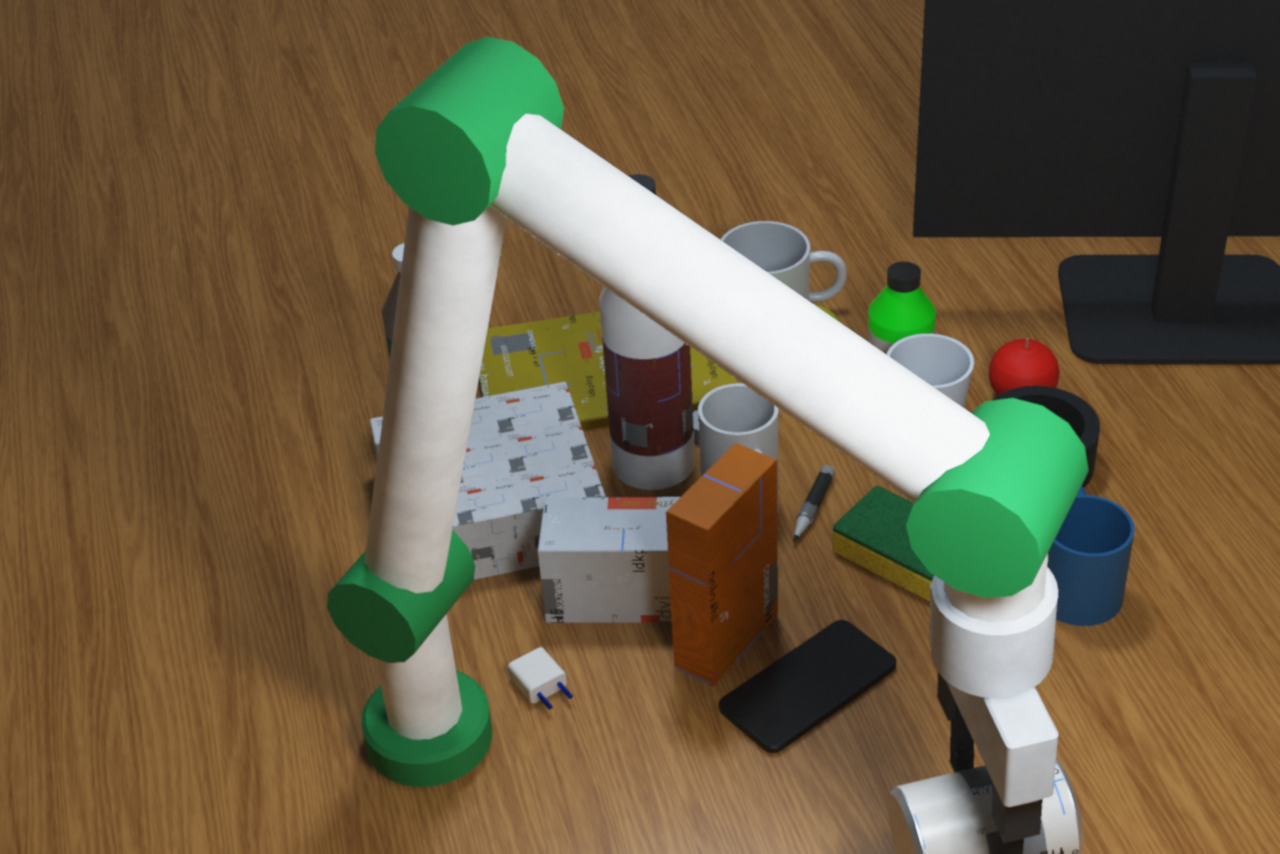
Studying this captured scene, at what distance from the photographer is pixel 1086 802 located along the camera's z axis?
143.5cm

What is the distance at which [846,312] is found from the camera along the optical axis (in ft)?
6.266

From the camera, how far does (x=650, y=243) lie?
1052mm

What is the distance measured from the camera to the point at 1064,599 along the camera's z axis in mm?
1559

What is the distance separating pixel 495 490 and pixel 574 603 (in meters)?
0.124

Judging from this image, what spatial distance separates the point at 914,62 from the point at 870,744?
1.051 meters

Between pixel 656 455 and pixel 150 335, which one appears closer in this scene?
pixel 656 455

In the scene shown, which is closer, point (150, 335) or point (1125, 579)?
point (1125, 579)

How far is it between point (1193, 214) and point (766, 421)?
46.1 centimetres

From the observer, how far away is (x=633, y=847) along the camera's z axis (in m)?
1.424

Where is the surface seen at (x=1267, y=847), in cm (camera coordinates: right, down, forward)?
(45.7, 30.6, 139.6)

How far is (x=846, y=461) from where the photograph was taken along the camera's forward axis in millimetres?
1740

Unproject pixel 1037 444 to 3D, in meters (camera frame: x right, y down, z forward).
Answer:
(0.216, 0.009, 1.041)

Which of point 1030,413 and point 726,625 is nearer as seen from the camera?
point 1030,413

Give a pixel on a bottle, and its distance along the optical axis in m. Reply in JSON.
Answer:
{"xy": [646, 393], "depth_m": 1.651}

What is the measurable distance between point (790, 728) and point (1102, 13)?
68.7cm

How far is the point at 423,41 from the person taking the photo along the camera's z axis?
2.374 metres

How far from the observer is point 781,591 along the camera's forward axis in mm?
1618

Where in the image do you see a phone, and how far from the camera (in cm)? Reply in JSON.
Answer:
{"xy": [806, 685], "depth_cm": 152.6}
